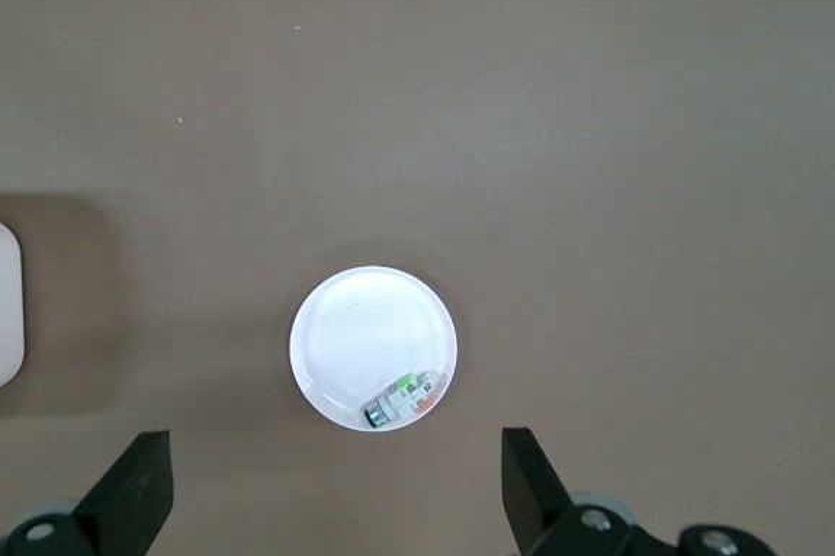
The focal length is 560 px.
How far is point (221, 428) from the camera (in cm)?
64.5
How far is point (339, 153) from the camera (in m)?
0.630
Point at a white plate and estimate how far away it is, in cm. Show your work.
Pixel: (372, 327)
Edges: (291, 349), (456, 349)
Size in pixels = 456 − 291 = 165 px
Physical size ≈ 18.4 cm
Distance = focal length × physical size / size in pixels = 560 × 18.4 / 165 = 62.4 cm
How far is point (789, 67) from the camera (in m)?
0.611
